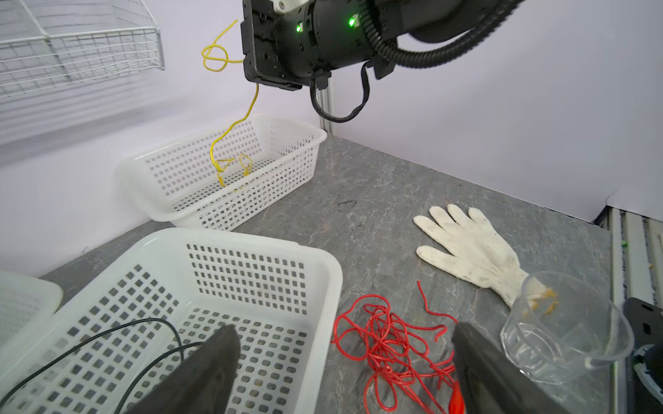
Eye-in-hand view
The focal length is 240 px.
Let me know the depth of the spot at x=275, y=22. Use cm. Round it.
24 centimeters
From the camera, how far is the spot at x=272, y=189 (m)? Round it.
0.48 meters
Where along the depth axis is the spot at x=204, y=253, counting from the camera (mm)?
318 millimeters
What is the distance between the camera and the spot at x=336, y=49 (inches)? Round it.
8 inches
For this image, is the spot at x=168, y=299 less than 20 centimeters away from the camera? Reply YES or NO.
NO
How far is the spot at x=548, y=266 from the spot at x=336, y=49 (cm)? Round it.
42 centimeters
